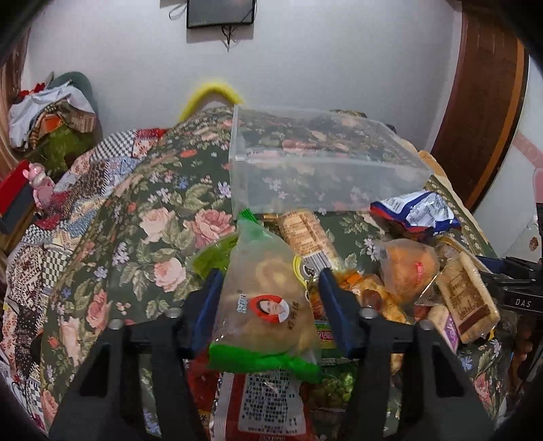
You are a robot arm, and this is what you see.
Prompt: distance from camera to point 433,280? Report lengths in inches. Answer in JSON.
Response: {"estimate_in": 5.3}

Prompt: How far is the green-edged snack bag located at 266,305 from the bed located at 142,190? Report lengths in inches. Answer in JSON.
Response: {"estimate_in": 9.8}

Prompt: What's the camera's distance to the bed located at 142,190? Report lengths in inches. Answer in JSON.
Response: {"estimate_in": 9.5}

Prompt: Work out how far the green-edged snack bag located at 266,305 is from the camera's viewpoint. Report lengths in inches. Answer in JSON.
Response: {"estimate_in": 3.2}

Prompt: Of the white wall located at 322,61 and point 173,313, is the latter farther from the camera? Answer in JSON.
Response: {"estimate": false}

